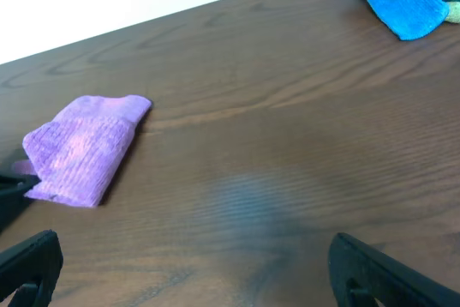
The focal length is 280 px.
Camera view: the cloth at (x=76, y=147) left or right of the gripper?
Left
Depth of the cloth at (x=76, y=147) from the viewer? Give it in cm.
35.1 cm
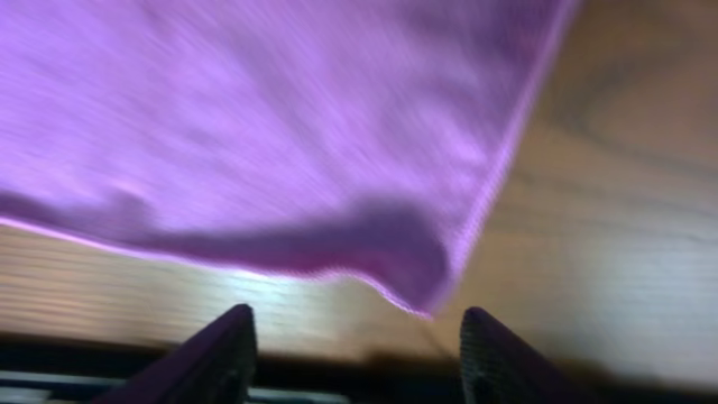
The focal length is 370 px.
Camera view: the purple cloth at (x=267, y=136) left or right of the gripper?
Left
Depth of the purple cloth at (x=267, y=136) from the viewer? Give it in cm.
16.4 cm
